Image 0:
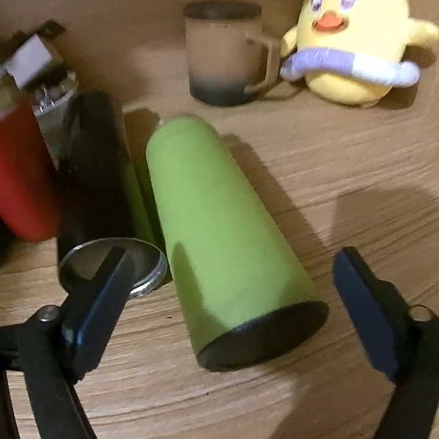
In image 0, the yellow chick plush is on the right.
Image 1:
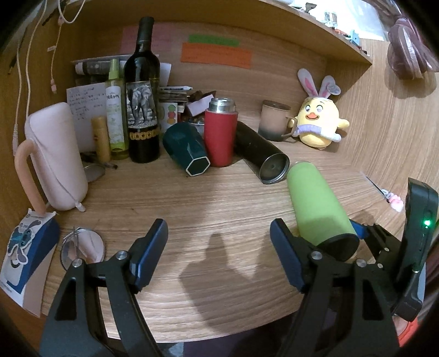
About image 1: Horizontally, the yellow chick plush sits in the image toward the right.
